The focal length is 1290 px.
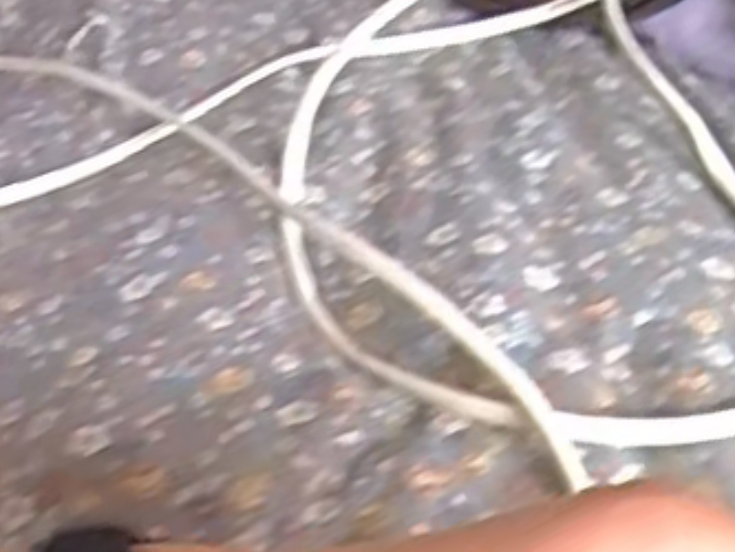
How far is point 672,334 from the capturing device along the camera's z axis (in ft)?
1.530

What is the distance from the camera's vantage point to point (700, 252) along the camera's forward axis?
1.667 feet

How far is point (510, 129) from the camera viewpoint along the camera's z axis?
0.563 m

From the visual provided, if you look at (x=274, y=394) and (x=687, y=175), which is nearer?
(x=274, y=394)

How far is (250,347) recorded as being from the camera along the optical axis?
1.511ft

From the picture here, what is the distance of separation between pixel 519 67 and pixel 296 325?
0.675ft

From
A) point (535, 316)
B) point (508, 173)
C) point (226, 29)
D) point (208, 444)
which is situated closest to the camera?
point (208, 444)

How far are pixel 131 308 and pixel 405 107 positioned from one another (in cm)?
17.3

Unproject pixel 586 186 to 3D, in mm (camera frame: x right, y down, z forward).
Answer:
(89, -37, 534)

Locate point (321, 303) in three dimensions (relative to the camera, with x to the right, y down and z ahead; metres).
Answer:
(-0.018, 0.010, 0.486)

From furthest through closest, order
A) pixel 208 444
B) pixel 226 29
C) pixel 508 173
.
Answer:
1. pixel 226 29
2. pixel 508 173
3. pixel 208 444

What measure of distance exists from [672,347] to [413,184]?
0.418 ft

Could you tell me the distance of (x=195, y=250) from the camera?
499 millimetres

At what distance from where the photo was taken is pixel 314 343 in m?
0.468

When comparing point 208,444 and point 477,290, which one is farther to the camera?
point 477,290

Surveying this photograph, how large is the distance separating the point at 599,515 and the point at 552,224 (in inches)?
10.28

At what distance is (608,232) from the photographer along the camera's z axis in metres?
0.510

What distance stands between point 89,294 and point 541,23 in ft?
0.900

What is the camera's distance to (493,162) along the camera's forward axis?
54.0cm

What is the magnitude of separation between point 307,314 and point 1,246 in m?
0.140

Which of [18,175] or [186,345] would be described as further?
[18,175]

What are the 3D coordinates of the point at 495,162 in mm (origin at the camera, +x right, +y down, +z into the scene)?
(53, -48, 540)

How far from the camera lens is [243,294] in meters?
0.480
